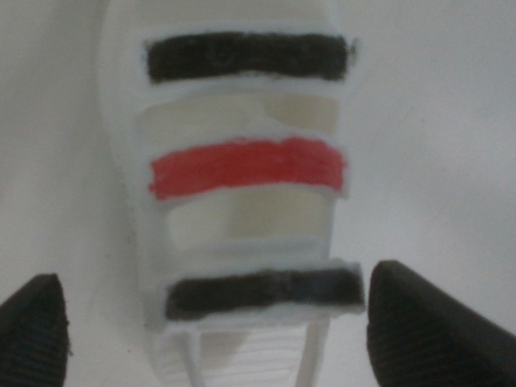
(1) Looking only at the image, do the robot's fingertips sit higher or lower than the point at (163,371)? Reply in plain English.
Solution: In the image, the robot's fingertips appear higher than the point at (163,371).
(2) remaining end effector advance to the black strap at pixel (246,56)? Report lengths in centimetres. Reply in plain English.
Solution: The remaining forward travel before the fingers are even with the black strap at pixel (246,56) is 0.6 cm.
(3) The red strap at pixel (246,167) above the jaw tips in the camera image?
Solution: Yes.
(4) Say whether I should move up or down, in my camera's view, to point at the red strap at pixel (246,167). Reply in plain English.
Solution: In the camera picture, the vertical way to aim at the red strap at pixel (246,167) is up.
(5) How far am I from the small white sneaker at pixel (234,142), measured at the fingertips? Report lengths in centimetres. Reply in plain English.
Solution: The small white sneaker at pixel (234,142) is located 3.9 cm from the end effector's fingertips.
